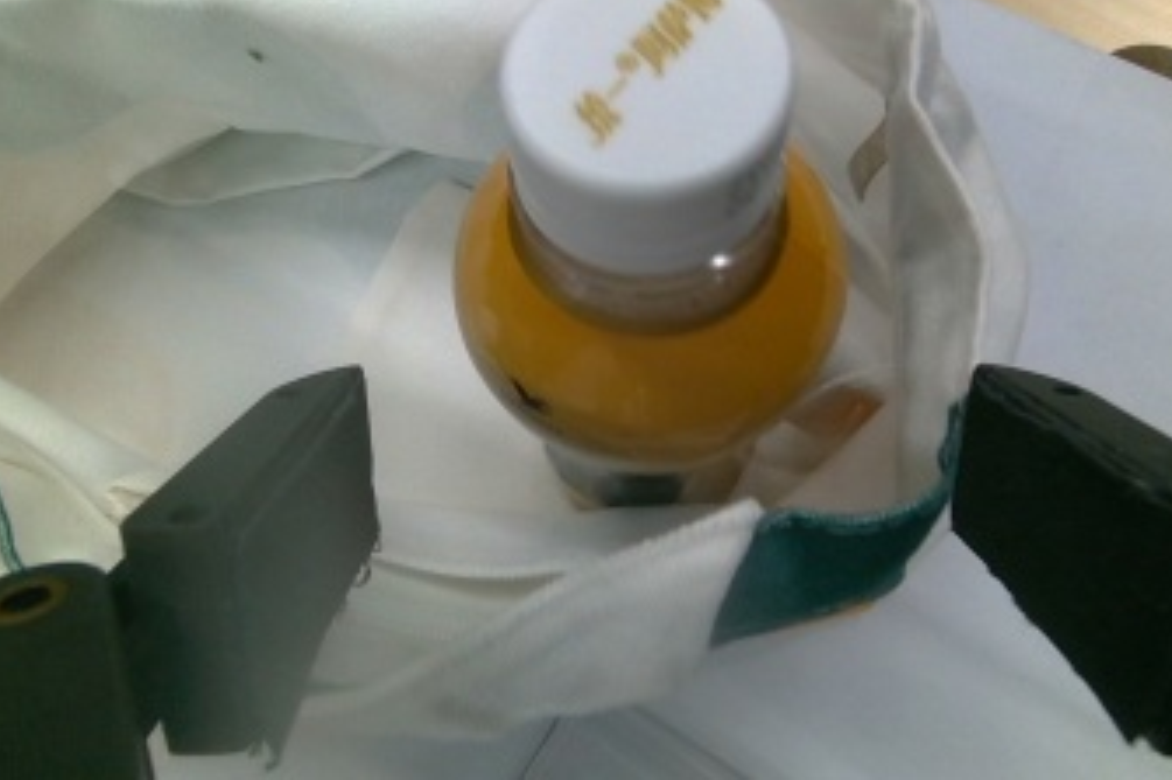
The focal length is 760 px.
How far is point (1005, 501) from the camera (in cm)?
8.5
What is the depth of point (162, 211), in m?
0.264
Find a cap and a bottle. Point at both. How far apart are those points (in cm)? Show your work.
Cap: at (648, 75), depth ~ 7.3 cm
Bottle: at (652, 250), depth ~ 7.9 cm
Gap across the image ~ 1.6 cm
Depth gap = 7.9 - 7.3 = 0.6 cm
Distance = sqrt(gap across the image**2 + depth gap**2) = sqrt(1.6**2 + 0.6**2) = 1.7 cm
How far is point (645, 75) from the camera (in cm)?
7.3
